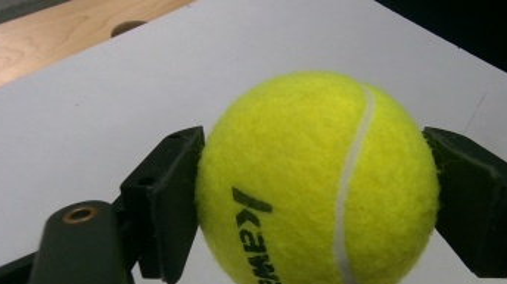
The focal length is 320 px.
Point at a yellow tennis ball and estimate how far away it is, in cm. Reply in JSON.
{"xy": [319, 187], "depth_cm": 6.9}
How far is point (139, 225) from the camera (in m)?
0.075
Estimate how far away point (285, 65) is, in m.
0.305
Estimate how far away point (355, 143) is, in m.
0.070
